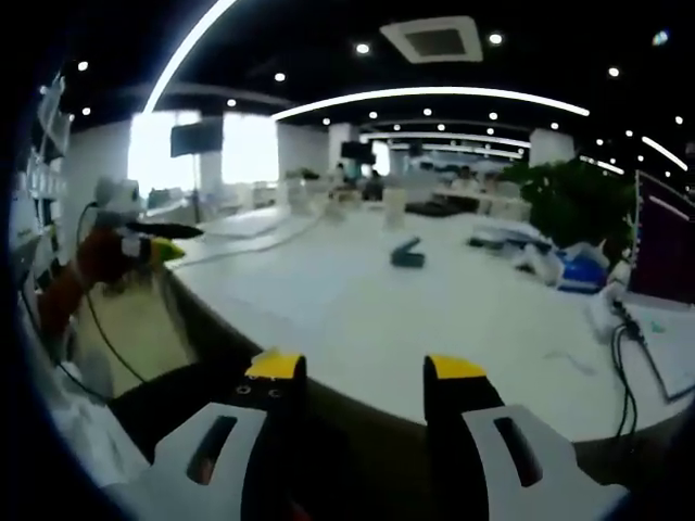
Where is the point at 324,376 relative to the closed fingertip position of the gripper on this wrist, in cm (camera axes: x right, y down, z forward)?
(-4.6, 6.0, 6.6)

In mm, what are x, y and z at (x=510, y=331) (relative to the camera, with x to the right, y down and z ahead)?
(192, 101, 241)

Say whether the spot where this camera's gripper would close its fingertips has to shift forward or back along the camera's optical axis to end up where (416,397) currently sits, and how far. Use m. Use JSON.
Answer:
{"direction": "forward", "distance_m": 0.041}

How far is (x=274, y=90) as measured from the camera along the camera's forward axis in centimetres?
374.7

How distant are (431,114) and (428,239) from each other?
579.5 centimetres

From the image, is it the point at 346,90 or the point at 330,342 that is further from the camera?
the point at 346,90

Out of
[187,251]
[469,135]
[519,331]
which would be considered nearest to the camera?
[519,331]

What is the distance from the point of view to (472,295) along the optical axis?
33.4cm

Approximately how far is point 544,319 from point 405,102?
5792 mm

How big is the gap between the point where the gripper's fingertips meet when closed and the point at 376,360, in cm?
10.2

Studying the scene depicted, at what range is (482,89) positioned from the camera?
2.853m

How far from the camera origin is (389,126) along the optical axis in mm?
5472

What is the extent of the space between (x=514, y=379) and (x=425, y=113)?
6.278 m

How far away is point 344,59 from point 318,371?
4.067 metres

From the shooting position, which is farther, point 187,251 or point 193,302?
point 187,251

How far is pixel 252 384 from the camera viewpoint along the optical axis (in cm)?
7.1

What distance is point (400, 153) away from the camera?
5.526 meters

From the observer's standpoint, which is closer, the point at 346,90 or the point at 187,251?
the point at 187,251

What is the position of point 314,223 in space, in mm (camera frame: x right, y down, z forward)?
(-172, -111, 830)

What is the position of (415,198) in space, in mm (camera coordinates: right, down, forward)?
(408, -420, 1689)

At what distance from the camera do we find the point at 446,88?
10.390ft

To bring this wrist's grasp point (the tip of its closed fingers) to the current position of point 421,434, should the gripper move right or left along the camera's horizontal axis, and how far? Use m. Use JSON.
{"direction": "right", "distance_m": 0.037}

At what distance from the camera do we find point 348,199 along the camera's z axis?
3.908 ft

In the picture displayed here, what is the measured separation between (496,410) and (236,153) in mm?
5381

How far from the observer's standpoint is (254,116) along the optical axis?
4232mm

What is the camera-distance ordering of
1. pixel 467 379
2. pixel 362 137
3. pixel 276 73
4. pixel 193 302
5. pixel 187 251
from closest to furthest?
pixel 467 379 < pixel 193 302 < pixel 187 251 < pixel 276 73 < pixel 362 137

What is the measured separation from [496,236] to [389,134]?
584.3cm
